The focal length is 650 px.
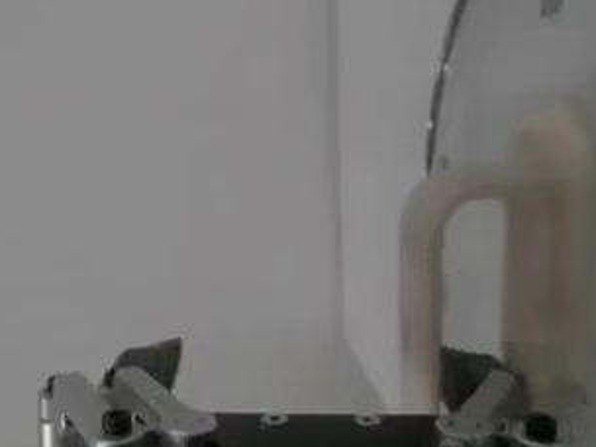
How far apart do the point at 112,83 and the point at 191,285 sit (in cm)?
16.6

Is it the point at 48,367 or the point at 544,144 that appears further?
the point at 48,367

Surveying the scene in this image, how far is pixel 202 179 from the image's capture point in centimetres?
48.5

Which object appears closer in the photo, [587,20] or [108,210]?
[587,20]

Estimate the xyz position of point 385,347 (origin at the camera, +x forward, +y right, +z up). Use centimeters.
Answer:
(40.3, 5.3, -7.6)

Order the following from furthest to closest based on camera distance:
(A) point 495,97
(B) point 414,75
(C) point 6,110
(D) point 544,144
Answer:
(C) point 6,110 > (B) point 414,75 > (A) point 495,97 > (D) point 544,144

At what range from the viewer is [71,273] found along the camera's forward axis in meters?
0.485

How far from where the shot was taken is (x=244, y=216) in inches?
19.73

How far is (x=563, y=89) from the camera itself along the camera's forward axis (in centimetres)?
19.0

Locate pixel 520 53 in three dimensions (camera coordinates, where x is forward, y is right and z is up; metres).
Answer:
(0.212, 0.073, 0.056)

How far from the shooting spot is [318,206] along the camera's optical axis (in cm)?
51.1

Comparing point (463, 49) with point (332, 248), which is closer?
point (463, 49)

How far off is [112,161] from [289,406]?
256mm

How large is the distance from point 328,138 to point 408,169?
0.556ft

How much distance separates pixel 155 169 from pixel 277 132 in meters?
0.095

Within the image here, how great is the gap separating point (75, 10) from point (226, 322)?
0.261 meters

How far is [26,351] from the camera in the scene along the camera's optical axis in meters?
0.496

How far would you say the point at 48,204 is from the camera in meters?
0.466

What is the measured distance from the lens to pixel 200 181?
1.593ft

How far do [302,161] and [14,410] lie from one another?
0.988ft

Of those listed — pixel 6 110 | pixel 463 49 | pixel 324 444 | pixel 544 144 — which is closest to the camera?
pixel 324 444

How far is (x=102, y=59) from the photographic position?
1.457ft

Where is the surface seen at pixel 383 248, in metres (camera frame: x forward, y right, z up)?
(0.387, 0.050, -0.014)
